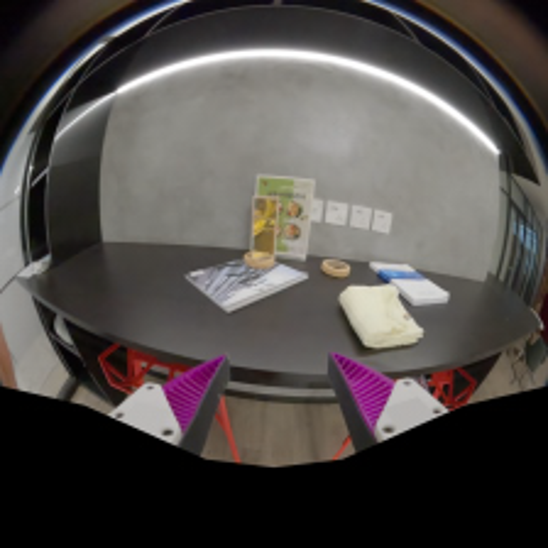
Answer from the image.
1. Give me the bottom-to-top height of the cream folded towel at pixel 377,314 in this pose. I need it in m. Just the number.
0.056
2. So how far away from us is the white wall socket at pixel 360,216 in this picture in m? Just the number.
0.797
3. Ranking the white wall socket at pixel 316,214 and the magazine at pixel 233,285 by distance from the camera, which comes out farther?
white wall socket
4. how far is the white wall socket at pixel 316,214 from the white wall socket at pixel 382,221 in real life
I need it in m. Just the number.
0.287
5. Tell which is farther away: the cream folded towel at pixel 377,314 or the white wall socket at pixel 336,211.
white wall socket
